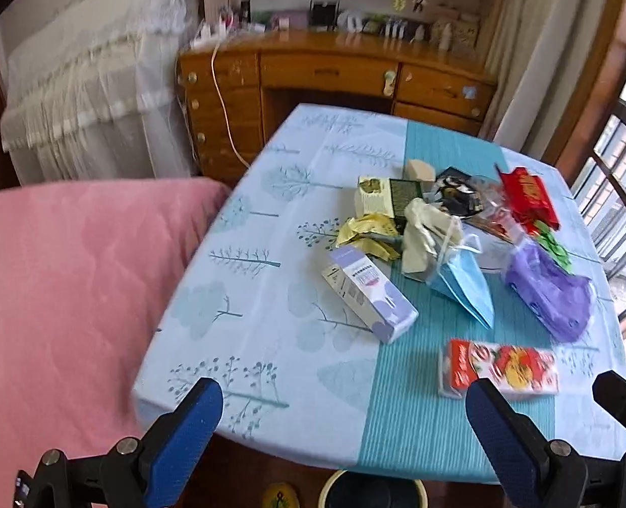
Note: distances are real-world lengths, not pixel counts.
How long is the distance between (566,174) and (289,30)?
1231 mm

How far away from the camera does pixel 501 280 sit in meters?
0.36

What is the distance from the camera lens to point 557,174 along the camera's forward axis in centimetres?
56.1

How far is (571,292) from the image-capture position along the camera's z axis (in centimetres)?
29.0

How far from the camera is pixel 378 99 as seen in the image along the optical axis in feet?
3.29

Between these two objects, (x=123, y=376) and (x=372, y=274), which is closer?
(x=372, y=274)

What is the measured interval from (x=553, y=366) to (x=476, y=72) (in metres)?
1.04

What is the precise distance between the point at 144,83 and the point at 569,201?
1.43 m

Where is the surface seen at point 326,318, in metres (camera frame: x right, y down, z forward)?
(0.014, 0.068, 0.326)

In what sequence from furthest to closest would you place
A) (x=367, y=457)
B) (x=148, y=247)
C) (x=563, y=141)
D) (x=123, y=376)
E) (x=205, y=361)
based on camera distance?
(x=563, y=141) → (x=148, y=247) → (x=123, y=376) → (x=205, y=361) → (x=367, y=457)

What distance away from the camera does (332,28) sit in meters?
1.15

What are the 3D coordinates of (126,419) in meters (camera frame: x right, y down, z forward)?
(-0.307, 0.248, 0.379)

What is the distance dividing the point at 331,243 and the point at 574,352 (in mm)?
361

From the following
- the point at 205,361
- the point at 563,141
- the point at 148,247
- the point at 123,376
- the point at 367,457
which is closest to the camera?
the point at 367,457

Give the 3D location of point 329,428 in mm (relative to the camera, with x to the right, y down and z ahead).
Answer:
(13, 158, 252)

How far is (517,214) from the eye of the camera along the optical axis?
38.5 cm

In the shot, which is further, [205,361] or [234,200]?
[234,200]

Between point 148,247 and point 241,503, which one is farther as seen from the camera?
point 241,503

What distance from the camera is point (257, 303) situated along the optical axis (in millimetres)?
338

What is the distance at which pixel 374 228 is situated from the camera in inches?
13.57

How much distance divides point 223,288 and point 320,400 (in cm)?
16.8

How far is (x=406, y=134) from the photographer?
0.59 m

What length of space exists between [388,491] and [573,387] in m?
0.65
